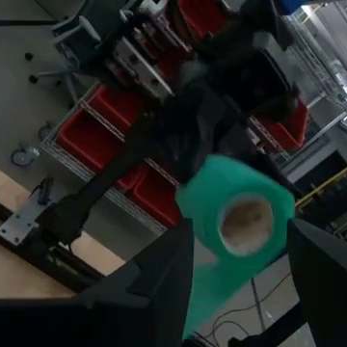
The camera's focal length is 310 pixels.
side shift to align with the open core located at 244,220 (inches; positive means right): +0.3
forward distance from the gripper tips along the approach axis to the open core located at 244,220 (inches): 2.2
